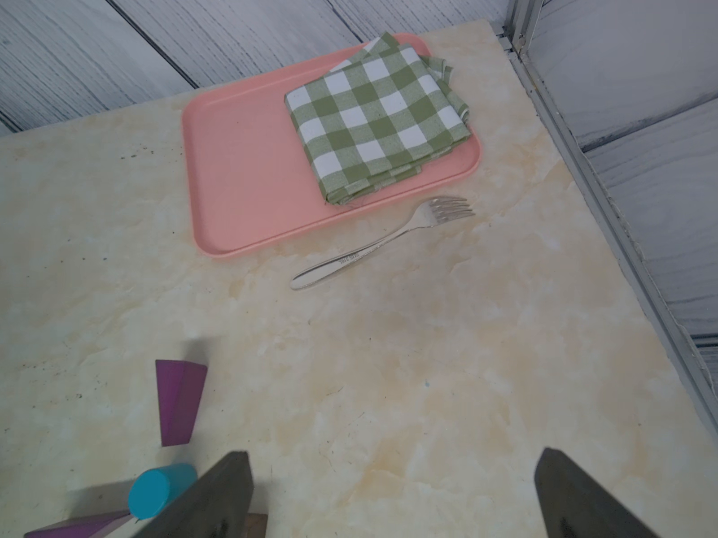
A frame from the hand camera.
How far ahead of the fingertips is the fork, measured along the gripper's pointing direction? (in cm) Answer: Estimated 23.5cm.
Which way, and how far, should the hand shift sideways to be centered on the fork? (in cm) Answer: 4.0cm to the right, roughly.
vertical distance from gripper axis to the fork (gripper frame)? (in cm) Answer: Roughly 1.7cm up.
